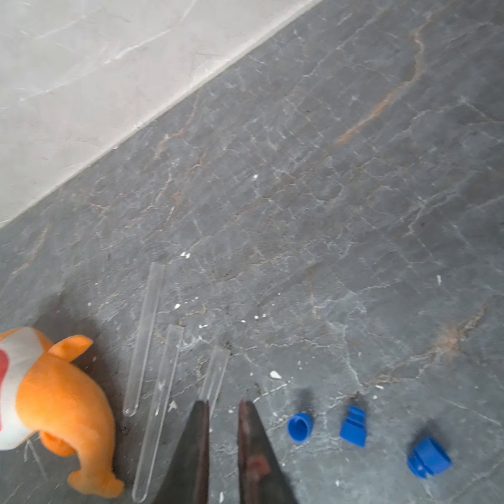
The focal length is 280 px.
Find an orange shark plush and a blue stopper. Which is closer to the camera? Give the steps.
Orange shark plush: pixel (22, 392), depth ≈ 28.1 cm
Blue stopper: pixel (429, 460), depth ≈ 16.0 cm
Compare the depths: 16.0 < 28.1
Answer: blue stopper
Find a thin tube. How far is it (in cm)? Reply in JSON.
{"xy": [213, 380], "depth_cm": 25.5}
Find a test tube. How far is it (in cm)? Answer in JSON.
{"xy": [157, 268], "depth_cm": 32.0}
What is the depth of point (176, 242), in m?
0.32
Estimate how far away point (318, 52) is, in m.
0.28
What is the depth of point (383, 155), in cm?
22.5
